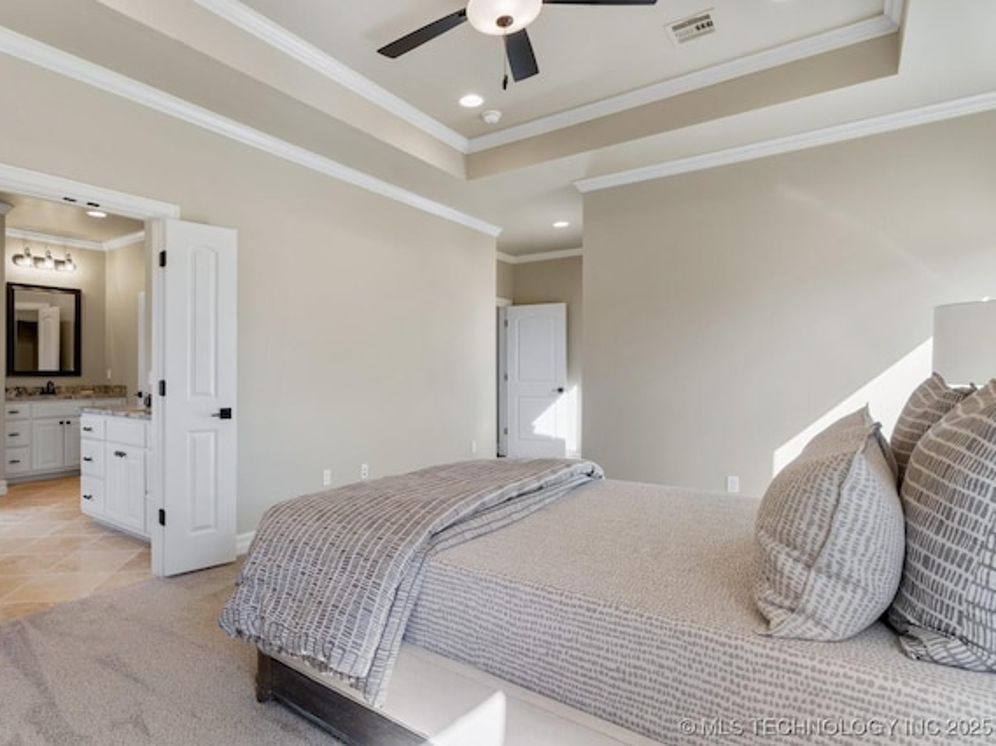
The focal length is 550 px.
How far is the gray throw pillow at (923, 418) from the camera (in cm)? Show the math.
Edge pixels: (976, 387), (897, 486)
Actual size: about 32.5 cm
Size in the image = sqrt((976 - 897)^2 + (486 - 387)^2) = 127 px
Depth = focal length * actual size / size in the image = 550 * 32.5 / 127 = 140.7 cm
